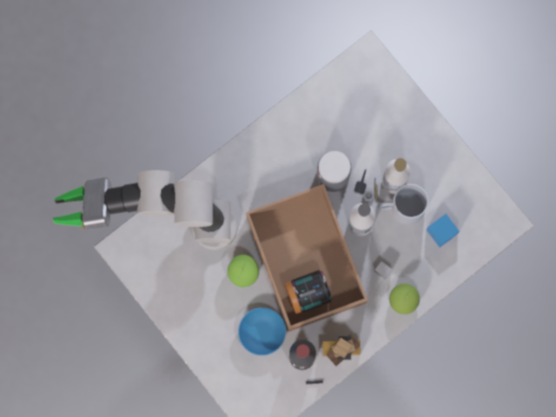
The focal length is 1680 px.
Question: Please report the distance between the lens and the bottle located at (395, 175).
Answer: 3.94 meters.

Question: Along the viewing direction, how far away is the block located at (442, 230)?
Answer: 4.04 meters.

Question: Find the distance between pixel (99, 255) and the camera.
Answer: 4.97 meters.

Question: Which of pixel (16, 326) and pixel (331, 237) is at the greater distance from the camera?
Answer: Pixel (16, 326).

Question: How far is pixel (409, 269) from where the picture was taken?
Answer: 4.08 meters.

